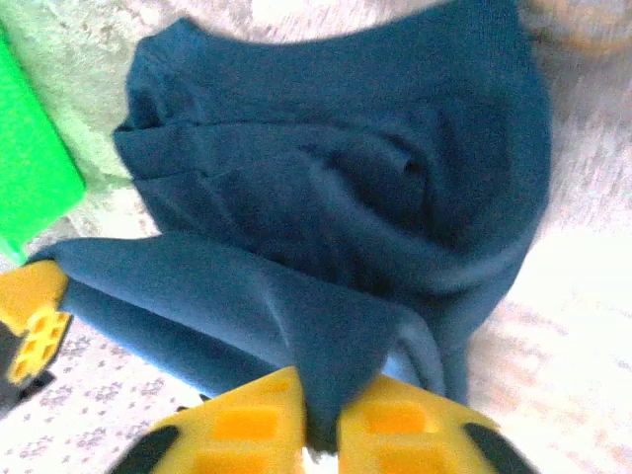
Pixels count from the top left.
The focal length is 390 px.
### how far away is the spot at <322, 297> from the camera in this shot
Measure in inches. Answer in JSON.
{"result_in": 4.3}

### Does the spot at <499, 250> sit beyond the 10 in mark from the camera? Answer in JSON.
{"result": false}

### Nearer to camera: the spot at <52, 26>, or the spot at <381, 319>? Answer in JSON.
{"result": "spot at <381, 319>"}

### the depth at the spot at <585, 187> in inches? Answer in JSON.
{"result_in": 4.2}

### Less than 2 in from the camera: is that where the spot at <598, 196> is? Answer in JSON.
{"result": false}

